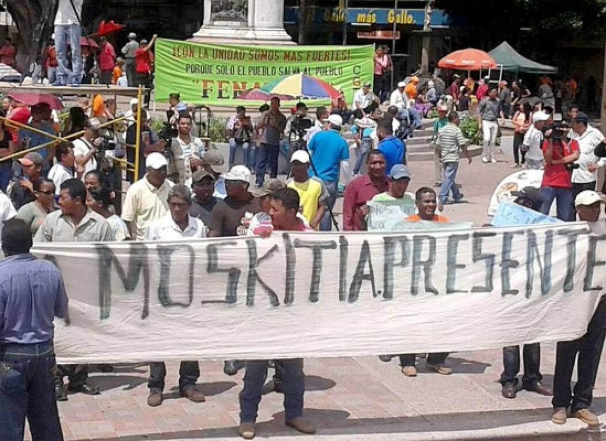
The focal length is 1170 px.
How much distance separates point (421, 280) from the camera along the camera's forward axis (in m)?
7.83

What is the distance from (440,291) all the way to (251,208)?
1711 mm

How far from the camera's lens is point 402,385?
877cm

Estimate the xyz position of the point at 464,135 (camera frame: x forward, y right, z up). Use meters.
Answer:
(27.91, 3.87, 2.03)

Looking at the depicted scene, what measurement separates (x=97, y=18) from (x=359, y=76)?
2563 centimetres

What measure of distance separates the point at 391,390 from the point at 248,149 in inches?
473

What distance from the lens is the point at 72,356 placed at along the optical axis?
7.30 m

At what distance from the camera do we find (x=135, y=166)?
12203mm

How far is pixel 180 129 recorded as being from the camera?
45.0 ft

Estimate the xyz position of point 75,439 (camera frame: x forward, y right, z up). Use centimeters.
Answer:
(729, -142, -137)

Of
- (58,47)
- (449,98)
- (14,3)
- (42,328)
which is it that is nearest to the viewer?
(42,328)

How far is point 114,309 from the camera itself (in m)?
7.38

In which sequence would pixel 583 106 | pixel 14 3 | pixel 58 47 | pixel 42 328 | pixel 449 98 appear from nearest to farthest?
pixel 42 328 < pixel 58 47 < pixel 14 3 < pixel 449 98 < pixel 583 106

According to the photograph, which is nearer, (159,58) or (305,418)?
(305,418)

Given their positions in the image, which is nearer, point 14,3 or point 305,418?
point 305,418

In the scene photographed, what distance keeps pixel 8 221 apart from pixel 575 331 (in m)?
3.80

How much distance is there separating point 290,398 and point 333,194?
7.43 meters

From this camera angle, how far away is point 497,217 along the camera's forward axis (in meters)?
8.75

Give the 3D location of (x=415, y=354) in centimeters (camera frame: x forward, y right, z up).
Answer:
(883, 85, -101)

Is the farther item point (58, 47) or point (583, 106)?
point (583, 106)

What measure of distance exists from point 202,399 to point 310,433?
0.99 meters

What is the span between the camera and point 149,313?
24.3ft

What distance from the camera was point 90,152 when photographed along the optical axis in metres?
12.7
